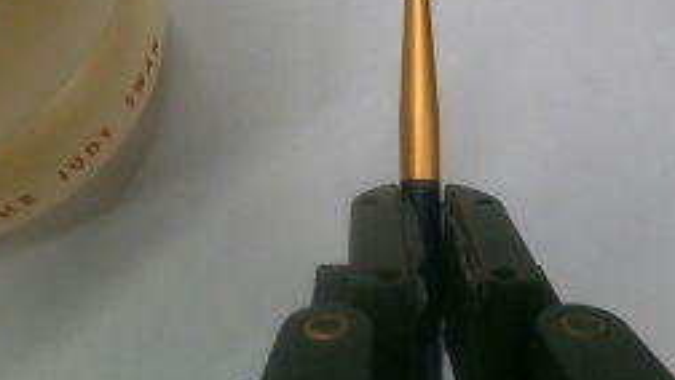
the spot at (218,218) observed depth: 14.0 centimetres.
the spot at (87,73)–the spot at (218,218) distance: 4.4 centimetres.
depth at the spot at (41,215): 13.7 centimetres.
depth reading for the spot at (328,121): 15.0 centimetres.
